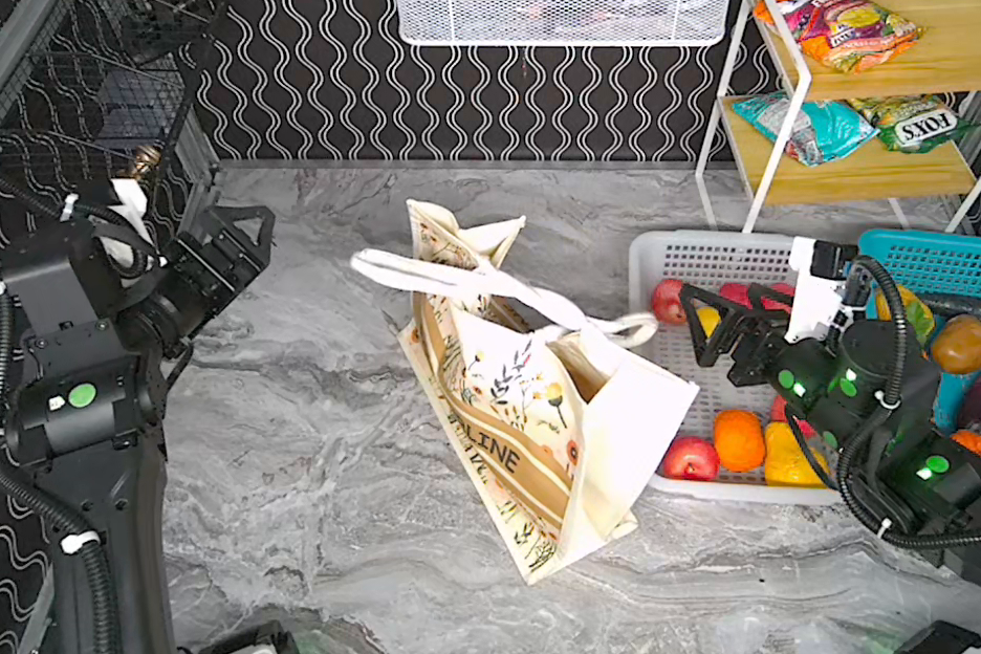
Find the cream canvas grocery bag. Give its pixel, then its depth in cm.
(556, 444), 74.6 cm
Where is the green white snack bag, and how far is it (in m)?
(909, 125), 1.017 m
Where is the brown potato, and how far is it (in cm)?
(961, 345), 96.6 cm
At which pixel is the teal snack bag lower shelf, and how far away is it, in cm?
(819, 132), 101.8 cm
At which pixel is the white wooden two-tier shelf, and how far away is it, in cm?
(828, 115), 101.7 cm
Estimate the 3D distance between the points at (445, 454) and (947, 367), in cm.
62.8
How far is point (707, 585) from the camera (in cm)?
84.2
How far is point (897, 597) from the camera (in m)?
0.835
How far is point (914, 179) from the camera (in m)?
0.997
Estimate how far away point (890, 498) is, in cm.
57.7
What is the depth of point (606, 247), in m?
1.138
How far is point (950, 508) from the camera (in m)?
0.551
